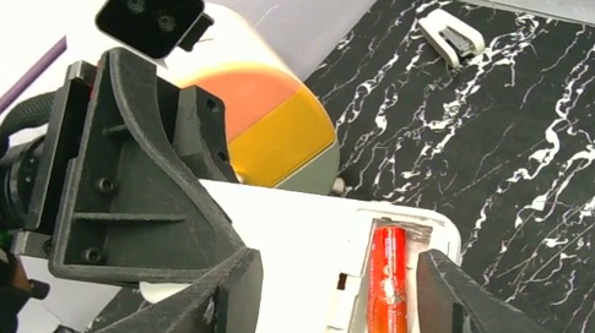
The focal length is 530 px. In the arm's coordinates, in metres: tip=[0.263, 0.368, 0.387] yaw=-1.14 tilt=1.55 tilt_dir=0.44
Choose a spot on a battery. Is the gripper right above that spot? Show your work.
Battery: pixel (387, 299)
Spot straight below the gripper: (365, 293)
Gap right in the image ≈ 0.007 m
Gap up in the image ≈ -0.003 m
Image right, in the arm's axes = (cos(yaw), sin(yaw)) = (cos(-1.14), sin(-1.14)) = (0.418, -0.909)
Image up, in the arm's axes = (-sin(yaw), cos(yaw)) = (0.909, 0.418)
Move = gap right × image right + gap up × image up = 0.007 × (0.418, -0.909) + (-0.003) × (0.909, 0.418) = (0.000, -0.008) m
Target = tip + move = (0.263, 0.368) + (0.000, -0.008) = (0.263, 0.360) m
Length of the move = √(0.000² + (-0.008)²) = 0.008 m
Lined up (within 0.02 m)? 0.008 < 0.02, so yes
